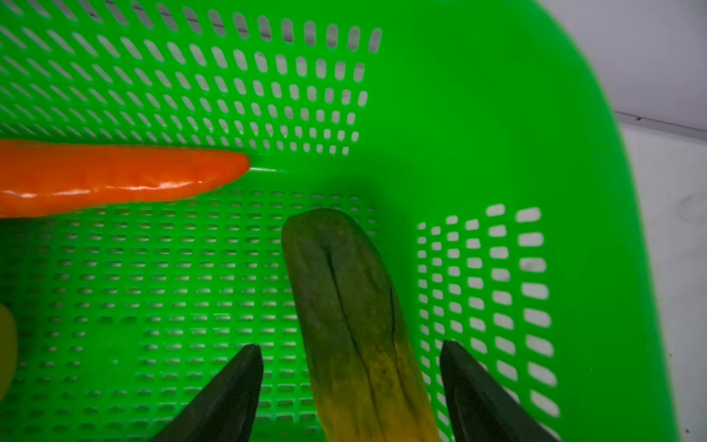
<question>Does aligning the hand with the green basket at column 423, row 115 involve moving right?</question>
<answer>yes</answer>
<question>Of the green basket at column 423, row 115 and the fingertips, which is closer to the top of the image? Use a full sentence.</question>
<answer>The green basket at column 423, row 115 is closer to the top edge than the fingertips.</answer>
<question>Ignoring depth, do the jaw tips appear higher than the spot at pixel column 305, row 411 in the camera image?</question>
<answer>Yes.</answer>
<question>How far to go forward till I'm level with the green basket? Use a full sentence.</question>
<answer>Looking down the gripper's axis, the fingertips are behind the green basket by 48 mm.</answer>
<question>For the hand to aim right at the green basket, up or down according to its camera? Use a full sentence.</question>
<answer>The gripper, to aim squarely at the green basket, must move in the image up.</answer>
